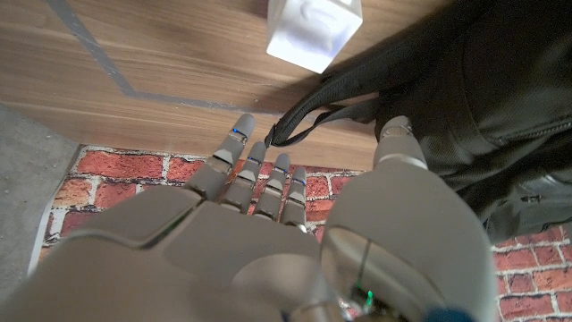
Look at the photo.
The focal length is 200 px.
1. distance from camera to the point at column 80, row 80? Report lengths in centimetres. Digits only.
26.7
2. Locate a black strap and estimate the distance from the camera (centimetres).
column 300, row 108, 26.0 cm
